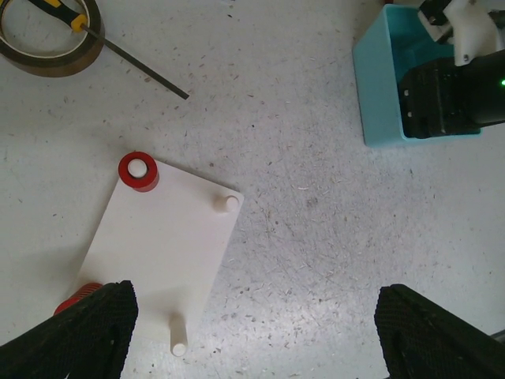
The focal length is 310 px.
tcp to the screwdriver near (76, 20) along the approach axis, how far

0.248 m

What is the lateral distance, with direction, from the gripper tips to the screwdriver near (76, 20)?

left 0.171 m

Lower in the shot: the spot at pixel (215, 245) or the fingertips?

the fingertips

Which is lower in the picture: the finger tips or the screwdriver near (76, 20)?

the finger tips

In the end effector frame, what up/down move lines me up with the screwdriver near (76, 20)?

up 0.094 m

